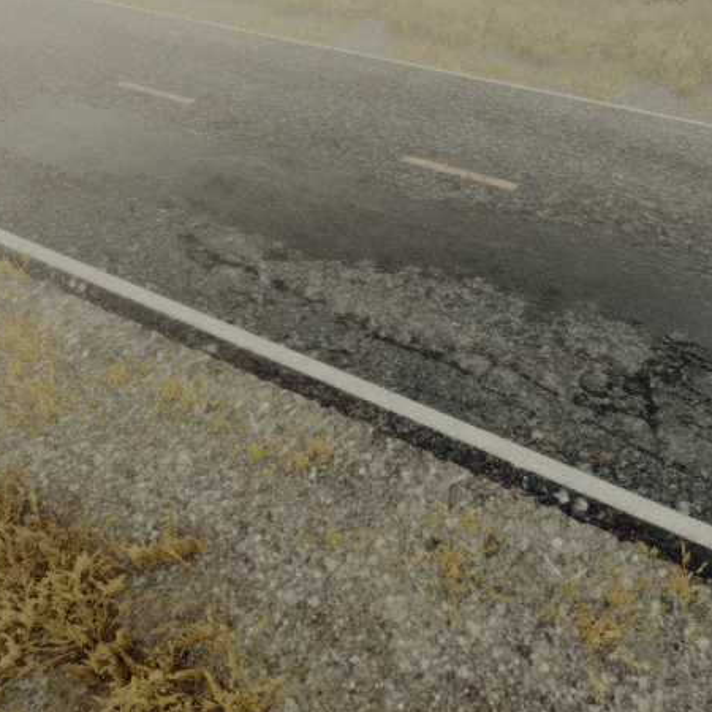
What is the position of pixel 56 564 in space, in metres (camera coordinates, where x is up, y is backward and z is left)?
(-1.22, -2.87, 1.75)

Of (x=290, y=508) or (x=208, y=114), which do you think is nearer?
(x=290, y=508)

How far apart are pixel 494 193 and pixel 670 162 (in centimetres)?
268

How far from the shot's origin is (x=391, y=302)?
4.89 meters

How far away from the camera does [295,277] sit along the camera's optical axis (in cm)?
515

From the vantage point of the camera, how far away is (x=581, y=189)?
6.33m

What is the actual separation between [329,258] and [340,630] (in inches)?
141

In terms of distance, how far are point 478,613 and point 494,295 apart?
2944mm

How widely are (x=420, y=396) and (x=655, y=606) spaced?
2.16 meters

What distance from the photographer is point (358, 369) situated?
4.35 meters

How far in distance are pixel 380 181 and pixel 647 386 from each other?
12.7 feet

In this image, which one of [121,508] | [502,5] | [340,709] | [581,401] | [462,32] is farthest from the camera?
[502,5]

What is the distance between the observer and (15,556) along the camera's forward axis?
123 inches

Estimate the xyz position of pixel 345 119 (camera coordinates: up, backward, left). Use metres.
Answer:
(3.37, -7.65, 0.15)

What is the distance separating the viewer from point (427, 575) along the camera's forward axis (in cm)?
327

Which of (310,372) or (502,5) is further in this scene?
(502,5)

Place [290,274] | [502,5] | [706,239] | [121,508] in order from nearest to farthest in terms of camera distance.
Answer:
1. [121,508]
2. [290,274]
3. [706,239]
4. [502,5]

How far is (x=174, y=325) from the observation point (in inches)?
188

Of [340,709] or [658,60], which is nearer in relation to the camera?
[340,709]

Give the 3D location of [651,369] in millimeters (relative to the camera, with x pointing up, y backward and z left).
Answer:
(-129, -4303, -2513)

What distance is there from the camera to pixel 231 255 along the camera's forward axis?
5.40 meters

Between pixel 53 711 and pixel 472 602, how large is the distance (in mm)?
2547

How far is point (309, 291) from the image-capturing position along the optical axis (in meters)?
5.01
